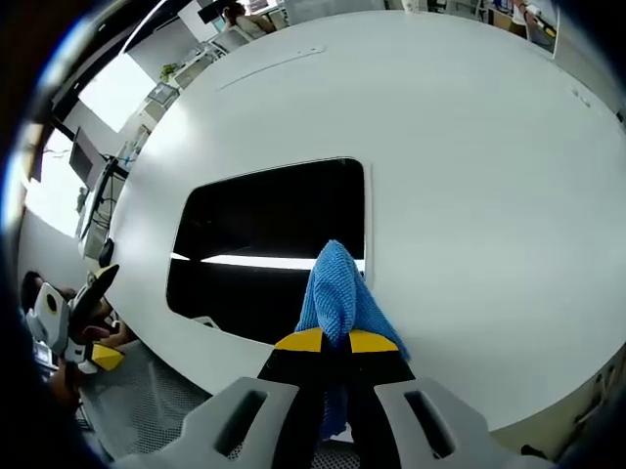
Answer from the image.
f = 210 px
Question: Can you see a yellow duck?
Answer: No

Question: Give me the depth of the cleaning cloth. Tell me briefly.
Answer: Estimated at 10.1 centimeters.

